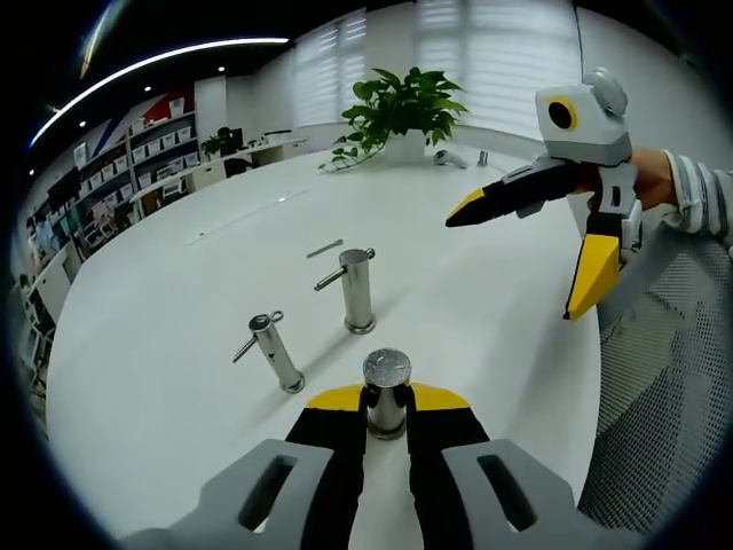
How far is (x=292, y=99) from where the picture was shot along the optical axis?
9.603 feet

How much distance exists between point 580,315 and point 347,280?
0.139m

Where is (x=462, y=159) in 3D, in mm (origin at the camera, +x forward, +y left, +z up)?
(755, -281, 428)

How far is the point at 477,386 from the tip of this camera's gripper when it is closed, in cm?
7.2

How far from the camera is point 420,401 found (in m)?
0.087

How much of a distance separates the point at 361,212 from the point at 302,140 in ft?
9.957

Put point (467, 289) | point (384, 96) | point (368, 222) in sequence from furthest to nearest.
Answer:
point (384, 96) > point (368, 222) > point (467, 289)

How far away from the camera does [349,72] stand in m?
2.216

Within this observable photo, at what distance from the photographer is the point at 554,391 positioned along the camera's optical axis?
0.136 m

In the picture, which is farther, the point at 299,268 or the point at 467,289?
the point at 299,268

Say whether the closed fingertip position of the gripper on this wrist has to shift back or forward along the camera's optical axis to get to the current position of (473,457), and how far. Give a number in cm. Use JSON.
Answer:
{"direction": "back", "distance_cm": 6.4}

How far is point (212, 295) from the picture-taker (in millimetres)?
223

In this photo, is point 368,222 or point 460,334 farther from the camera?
point 368,222

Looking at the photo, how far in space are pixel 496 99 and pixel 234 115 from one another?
15.540 feet

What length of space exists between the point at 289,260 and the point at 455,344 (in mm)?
208

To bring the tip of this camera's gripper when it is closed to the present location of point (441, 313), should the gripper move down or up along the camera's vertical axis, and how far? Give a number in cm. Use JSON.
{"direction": "up", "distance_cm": 3.0}

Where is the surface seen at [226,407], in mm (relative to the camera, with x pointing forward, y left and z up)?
(128, 111, -90)

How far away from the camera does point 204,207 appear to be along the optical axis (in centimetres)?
49.7

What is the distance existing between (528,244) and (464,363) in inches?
9.76

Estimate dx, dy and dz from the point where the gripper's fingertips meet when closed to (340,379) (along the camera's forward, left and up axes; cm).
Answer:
(4.0, 3.2, -1.0)

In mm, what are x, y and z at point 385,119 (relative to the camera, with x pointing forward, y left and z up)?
(627, -8, 492)

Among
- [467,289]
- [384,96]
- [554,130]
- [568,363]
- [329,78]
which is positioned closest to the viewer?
[554,130]

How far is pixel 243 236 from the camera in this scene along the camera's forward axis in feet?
1.099

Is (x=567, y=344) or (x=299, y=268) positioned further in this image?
(x=299, y=268)

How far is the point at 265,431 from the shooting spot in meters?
0.119

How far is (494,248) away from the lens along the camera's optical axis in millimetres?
301

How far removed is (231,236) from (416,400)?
0.380 m
